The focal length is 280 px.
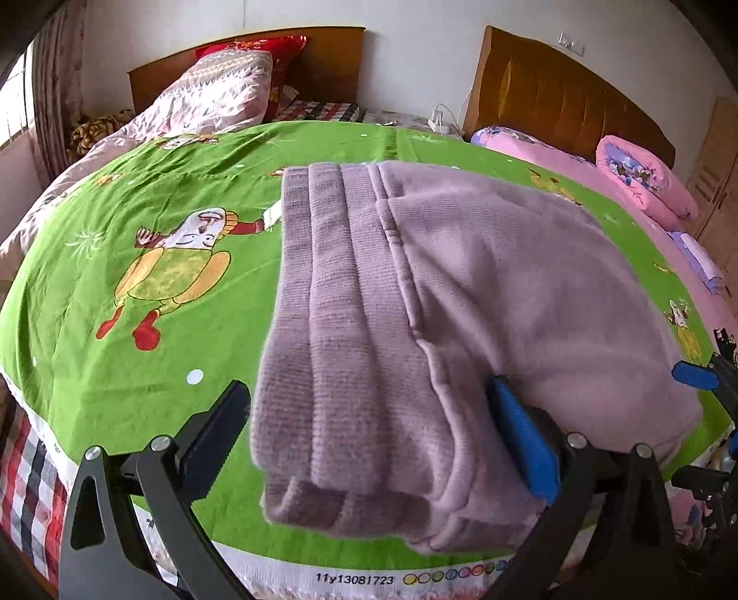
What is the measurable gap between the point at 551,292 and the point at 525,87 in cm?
159.0

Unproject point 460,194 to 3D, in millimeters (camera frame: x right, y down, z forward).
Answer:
(48, -56, 132)

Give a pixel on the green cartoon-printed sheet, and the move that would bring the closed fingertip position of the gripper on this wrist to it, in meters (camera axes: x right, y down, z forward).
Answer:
[139,222], offset (-0.216, -0.112, 0.066)

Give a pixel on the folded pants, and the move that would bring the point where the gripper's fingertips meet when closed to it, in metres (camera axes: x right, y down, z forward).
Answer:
(461,333), offset (0.036, -0.024, -0.027)

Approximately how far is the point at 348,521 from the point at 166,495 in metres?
0.052

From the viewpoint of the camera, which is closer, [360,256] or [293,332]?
[293,332]

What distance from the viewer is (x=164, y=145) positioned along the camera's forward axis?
0.298 m

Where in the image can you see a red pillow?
(272, 51)

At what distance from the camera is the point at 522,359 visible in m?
0.107

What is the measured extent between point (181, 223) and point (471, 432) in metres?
0.258

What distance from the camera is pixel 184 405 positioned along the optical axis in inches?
4.68

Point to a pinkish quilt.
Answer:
[217,93]

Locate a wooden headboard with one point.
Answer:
[332, 56]

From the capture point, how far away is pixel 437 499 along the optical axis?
6.4 centimetres

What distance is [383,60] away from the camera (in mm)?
1088

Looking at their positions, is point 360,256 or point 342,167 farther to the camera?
point 342,167

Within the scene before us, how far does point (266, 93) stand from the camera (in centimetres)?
83.2

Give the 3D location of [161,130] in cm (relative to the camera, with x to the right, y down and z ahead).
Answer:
(-86.6, -72.8, 79.1)

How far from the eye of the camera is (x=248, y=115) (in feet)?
2.572

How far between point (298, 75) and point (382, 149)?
1.318 m

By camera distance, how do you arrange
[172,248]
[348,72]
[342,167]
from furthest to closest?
[348,72] > [172,248] > [342,167]

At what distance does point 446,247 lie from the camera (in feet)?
0.404
